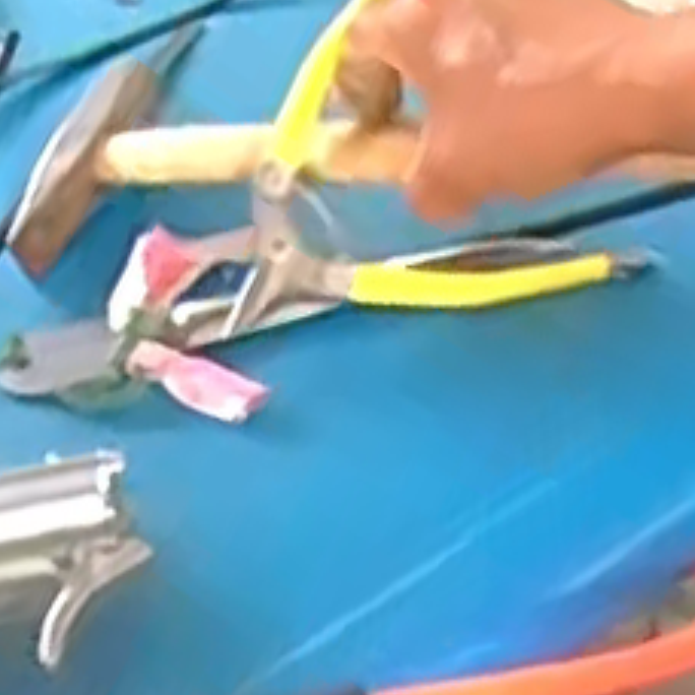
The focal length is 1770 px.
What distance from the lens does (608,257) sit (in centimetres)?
54.2

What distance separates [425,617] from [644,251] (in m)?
0.13

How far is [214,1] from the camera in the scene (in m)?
0.71

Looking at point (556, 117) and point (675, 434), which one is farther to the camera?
point (675, 434)

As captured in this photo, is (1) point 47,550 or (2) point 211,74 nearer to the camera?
(1) point 47,550

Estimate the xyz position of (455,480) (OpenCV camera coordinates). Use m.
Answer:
(0.031, 0.038, 0.516)

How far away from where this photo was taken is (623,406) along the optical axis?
1.744ft

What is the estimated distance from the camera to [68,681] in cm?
47.5

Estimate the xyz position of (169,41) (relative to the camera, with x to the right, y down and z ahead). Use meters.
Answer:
(-0.070, -0.119, 0.685)

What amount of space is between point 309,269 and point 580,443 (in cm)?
9.8

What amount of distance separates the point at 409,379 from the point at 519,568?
0.222 feet

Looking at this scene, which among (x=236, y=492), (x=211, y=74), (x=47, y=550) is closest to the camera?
(x=47, y=550)

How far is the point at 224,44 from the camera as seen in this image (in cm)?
68.3

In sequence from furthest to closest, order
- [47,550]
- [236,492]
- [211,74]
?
[211,74]
[236,492]
[47,550]

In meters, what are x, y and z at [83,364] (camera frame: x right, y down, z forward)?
(-0.081, 0.005, 0.552)

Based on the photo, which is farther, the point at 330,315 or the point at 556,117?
the point at 330,315

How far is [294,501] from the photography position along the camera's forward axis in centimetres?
50.9

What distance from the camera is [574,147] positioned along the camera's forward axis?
47.5 cm

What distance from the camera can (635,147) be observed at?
0.47 m

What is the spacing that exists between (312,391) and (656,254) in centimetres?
11.4

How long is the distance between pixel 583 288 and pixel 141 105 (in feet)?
0.59

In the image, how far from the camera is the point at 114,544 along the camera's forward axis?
1.514ft

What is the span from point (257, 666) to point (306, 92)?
177 millimetres
